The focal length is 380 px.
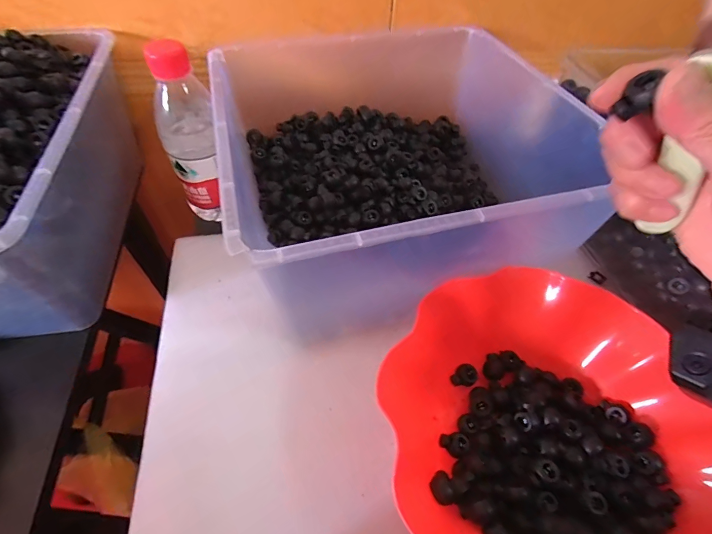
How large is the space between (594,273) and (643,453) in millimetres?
181

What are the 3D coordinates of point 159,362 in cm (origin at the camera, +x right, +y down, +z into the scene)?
(-16.7, 8.1, 32.2)

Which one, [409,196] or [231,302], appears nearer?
[231,302]

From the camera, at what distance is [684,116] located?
15.0 cm

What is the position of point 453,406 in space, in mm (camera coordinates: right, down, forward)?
(80, 114, 309)

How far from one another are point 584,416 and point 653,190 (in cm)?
18.5

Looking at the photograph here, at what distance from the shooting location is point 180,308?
0.351 metres

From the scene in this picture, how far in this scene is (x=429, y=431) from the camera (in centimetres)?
28.6

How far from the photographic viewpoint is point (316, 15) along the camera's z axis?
1.361 feet

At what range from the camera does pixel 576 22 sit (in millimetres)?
468

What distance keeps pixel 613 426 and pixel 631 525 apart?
6.8 cm

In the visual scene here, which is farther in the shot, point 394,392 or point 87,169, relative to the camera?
point 87,169

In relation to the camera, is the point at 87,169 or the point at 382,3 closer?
the point at 87,169

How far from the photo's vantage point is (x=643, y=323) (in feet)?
0.966

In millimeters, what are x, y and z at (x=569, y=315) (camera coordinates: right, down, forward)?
(175, 40, 311)

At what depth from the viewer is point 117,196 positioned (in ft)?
1.358

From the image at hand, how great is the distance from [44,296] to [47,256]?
4.1 cm

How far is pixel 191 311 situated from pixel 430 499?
0.249 m

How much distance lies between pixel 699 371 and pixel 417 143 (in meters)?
0.343

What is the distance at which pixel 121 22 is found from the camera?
0.392 meters

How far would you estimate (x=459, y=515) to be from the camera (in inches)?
9.47

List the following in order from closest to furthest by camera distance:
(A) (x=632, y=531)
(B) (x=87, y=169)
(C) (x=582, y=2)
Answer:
(A) (x=632, y=531), (B) (x=87, y=169), (C) (x=582, y=2)

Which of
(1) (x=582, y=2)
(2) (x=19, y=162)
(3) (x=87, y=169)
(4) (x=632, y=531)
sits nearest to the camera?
(4) (x=632, y=531)
